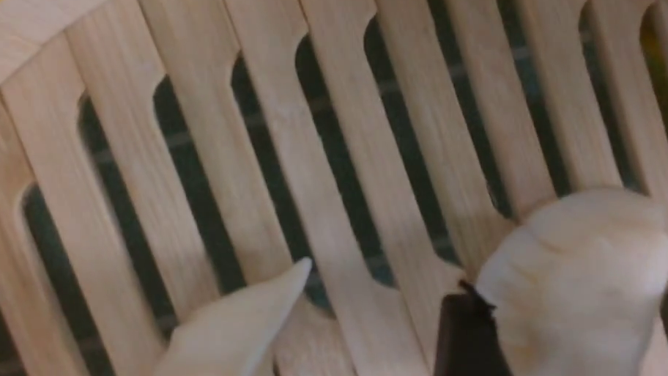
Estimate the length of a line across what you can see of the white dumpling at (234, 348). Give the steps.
Actual span ≈ 1.9 cm
Opposite edges: (173, 332), (272, 358)
Apparent span = sqrt((272 - 173)^2 + (358 - 332)^2) = 102 px
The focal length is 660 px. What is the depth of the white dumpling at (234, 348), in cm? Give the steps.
Depth = focal length * actual span / apparent span = 660 * 1.9 / 102 = 12.3 cm
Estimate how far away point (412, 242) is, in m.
0.134
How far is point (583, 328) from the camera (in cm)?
12.1
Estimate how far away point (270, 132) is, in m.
0.128
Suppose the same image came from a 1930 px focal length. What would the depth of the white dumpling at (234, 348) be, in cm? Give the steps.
Depth = focal length * actual span / apparent span = 1930 * 1.9 / 102 = 36.0 cm
